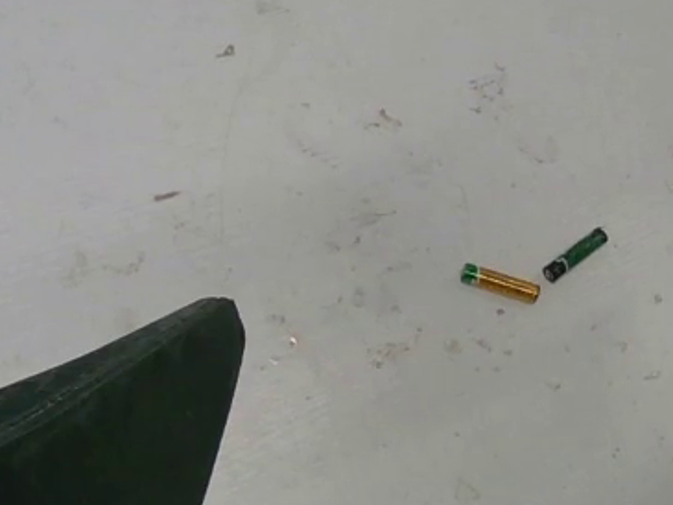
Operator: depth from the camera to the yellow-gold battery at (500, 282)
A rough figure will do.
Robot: It's about 0.43 metres away.
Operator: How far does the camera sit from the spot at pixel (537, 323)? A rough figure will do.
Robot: It's about 0.43 metres away.
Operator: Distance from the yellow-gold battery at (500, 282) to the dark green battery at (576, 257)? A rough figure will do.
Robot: 0.05 metres or so.
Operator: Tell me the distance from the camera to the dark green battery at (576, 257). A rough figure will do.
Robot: Roughly 0.43 metres.
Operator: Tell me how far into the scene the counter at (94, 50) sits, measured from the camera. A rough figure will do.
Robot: Close to 0.46 metres.
